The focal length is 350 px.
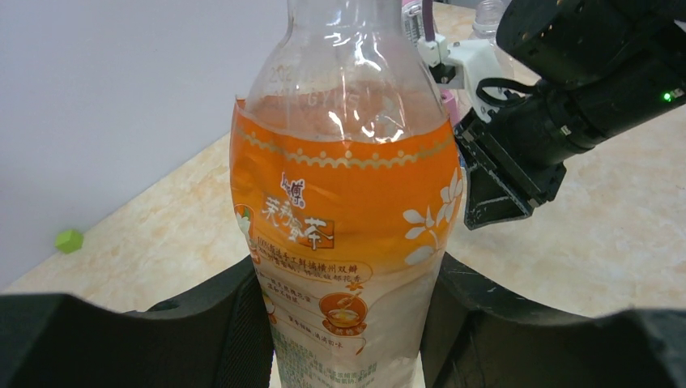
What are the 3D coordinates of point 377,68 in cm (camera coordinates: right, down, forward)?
(0.7, -2.6, 7.2)

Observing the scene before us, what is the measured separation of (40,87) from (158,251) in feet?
0.873

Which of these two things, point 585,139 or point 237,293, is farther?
point 585,139

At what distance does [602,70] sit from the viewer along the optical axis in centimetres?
19.7

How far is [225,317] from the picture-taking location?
0.071m

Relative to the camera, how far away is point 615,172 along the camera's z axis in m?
0.429

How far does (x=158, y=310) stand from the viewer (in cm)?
7.0

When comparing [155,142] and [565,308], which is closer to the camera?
[565,308]

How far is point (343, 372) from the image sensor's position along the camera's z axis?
0.101 m

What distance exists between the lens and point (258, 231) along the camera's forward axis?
0.278ft

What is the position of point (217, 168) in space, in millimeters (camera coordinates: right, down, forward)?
(-220, -46, 617)

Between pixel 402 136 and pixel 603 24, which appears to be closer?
pixel 402 136

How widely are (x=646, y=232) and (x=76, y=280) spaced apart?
2.478 ft

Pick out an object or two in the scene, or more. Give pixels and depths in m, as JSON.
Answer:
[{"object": "orange bottle", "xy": [344, 202], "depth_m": 0.070}]

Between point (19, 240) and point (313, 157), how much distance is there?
0.680 m

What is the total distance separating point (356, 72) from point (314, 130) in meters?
0.015

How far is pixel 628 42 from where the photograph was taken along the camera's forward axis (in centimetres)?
18.8

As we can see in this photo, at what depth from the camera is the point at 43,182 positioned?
0.522 meters
